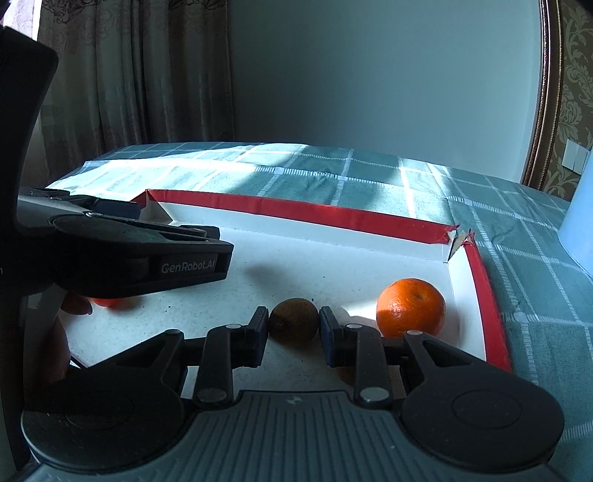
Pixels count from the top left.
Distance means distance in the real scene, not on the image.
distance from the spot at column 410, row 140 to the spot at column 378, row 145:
123 mm
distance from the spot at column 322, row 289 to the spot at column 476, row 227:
215 mm
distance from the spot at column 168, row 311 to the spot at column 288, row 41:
1099 mm
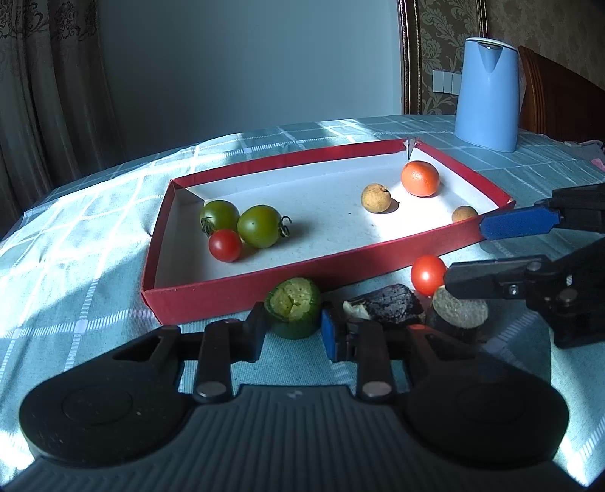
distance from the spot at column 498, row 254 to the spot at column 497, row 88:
411 mm
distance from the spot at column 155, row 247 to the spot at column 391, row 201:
213 mm
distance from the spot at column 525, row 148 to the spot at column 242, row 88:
983 mm
